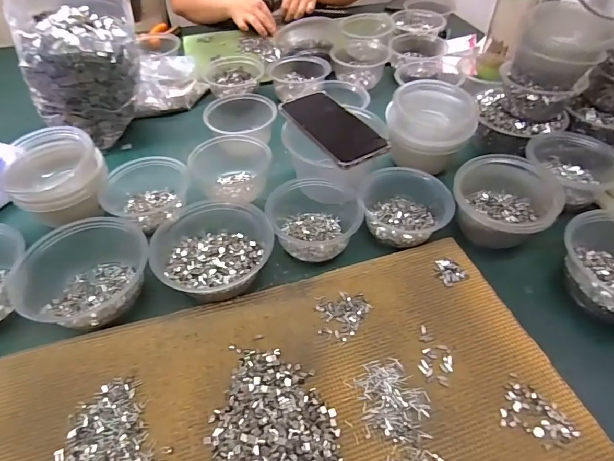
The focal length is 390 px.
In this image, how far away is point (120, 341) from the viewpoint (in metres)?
0.40

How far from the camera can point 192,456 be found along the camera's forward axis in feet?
1.08

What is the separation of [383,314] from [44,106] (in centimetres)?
58.7

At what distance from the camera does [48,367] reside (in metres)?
0.38

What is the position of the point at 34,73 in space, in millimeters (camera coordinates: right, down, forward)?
(-392, -225, 538)

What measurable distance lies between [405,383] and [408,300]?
3.64 inches

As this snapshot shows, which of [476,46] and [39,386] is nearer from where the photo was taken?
[39,386]

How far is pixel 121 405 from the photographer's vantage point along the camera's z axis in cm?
35.4

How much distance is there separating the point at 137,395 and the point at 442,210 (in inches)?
15.48

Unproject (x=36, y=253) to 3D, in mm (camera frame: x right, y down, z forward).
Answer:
(-298, 25, 416)

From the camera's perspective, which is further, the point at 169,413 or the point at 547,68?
the point at 547,68

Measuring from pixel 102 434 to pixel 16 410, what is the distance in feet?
0.31

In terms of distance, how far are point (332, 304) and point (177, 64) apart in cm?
54.4

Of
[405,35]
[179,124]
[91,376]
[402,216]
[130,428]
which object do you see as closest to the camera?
[130,428]

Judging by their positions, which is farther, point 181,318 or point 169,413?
point 181,318

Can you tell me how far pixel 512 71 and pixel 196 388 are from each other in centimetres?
57.7

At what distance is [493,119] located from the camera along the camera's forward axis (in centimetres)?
57.8

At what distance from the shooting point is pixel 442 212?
0.48 m

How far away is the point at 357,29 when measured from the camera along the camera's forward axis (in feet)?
2.87

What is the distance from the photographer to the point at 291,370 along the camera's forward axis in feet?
1.24

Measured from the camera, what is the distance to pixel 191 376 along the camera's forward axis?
0.38m

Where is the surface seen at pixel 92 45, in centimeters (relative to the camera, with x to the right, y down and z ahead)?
(-30.4, -26.2, 53.3)

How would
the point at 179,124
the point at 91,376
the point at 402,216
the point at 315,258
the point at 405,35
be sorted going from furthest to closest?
1. the point at 405,35
2. the point at 179,124
3. the point at 402,216
4. the point at 315,258
5. the point at 91,376
